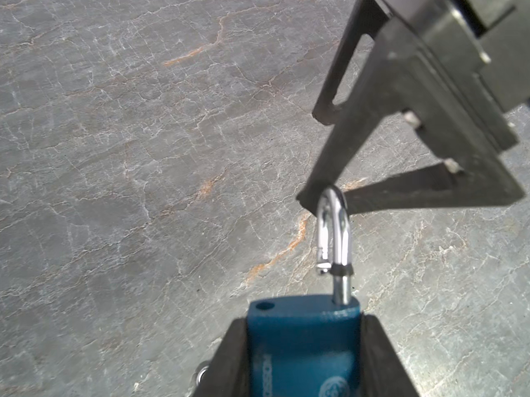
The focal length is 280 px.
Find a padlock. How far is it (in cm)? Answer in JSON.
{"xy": [303, 331], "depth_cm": 8.2}
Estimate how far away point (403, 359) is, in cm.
27.4
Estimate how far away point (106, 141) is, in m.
0.309
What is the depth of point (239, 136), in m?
0.334
